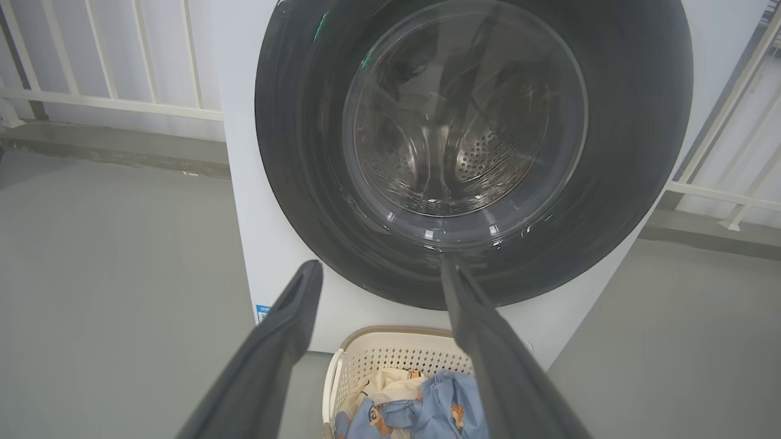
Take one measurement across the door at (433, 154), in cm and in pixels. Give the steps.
Real span ≈ 46.2 cm
Opposite edges: (262, 154), (677, 154)
Span in pixels = 677 - 262 = 415 px
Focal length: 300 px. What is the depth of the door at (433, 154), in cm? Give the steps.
Distance from the camera = focal length * real span / span in pixels = 300 * 46.2 / 415 = 33.4 cm
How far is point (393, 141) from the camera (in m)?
0.407
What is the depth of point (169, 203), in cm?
102.7
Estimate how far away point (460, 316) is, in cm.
8.4
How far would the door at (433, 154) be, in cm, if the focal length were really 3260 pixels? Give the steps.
Distance from the camera = focal length * real span / span in pixels = 3260 * 46.2 / 415 = 362.9 cm
